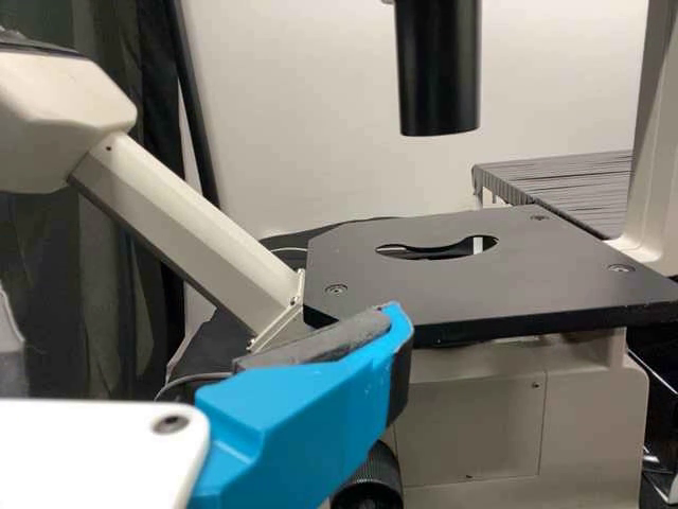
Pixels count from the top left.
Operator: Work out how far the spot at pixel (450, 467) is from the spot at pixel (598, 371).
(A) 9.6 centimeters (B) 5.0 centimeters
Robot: A
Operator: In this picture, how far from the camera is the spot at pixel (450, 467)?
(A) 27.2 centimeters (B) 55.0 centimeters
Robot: A
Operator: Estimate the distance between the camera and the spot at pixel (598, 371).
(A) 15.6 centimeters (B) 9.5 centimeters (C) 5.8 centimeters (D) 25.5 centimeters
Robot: D
